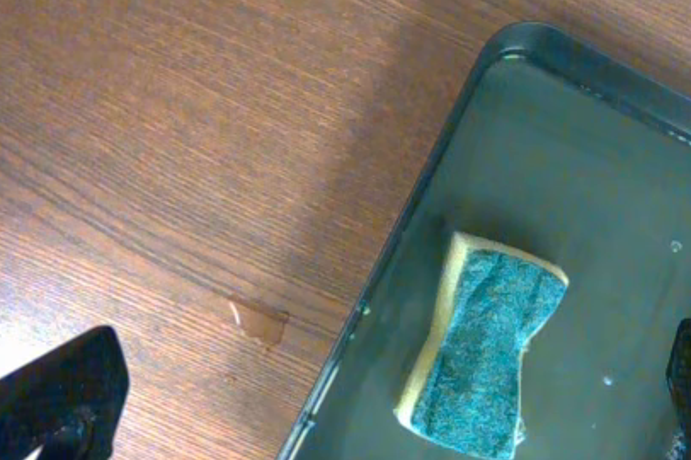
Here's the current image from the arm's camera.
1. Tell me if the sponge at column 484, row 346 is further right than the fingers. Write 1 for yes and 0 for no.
1
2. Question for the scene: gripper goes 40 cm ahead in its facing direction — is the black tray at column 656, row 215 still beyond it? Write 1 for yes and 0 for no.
0
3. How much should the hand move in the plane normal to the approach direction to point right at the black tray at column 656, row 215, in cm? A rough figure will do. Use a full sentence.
The alignment correction needed for the black tray at column 656, row 215 in the gripper's frame is 13 cm right and 8 cm down.
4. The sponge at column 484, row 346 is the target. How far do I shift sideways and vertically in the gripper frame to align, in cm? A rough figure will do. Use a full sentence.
The sideways and vertical offset from the gripper's axis to the sponge at column 484, row 346 is 4 cm right and 11 cm down.
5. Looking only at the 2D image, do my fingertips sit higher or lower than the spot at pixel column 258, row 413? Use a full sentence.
In the 2D image, the fingertips appear higher than the spot at pixel column 258, row 413.
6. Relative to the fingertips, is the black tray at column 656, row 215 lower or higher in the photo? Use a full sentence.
The black tray at column 656, row 215 is higher in the photo.
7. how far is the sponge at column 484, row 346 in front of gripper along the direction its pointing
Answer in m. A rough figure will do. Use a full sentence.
To be level with the sponge at column 484, row 346, the gripper must still advance 0.11 m.
